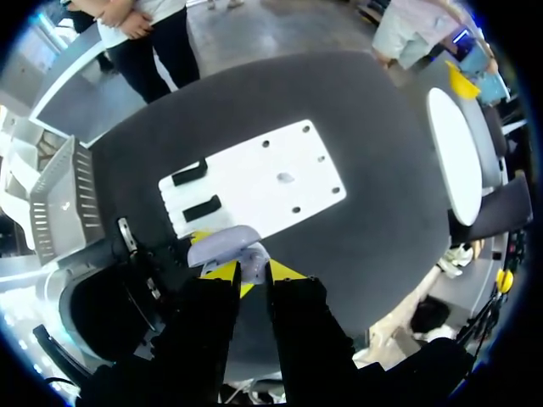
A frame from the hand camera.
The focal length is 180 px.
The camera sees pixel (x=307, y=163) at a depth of 0.295 m.
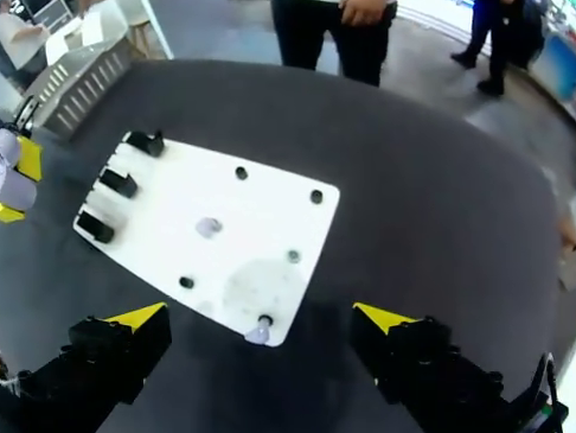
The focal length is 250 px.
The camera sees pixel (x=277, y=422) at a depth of 0.167 m.
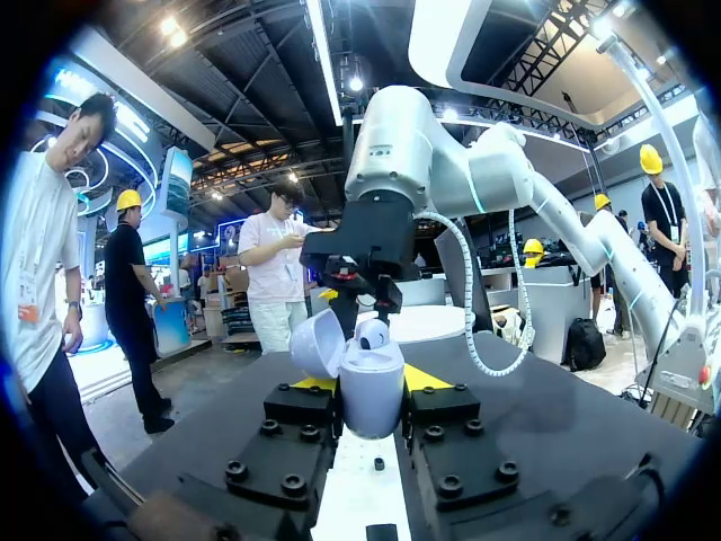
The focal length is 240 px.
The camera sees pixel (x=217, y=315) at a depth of 3.085 m.
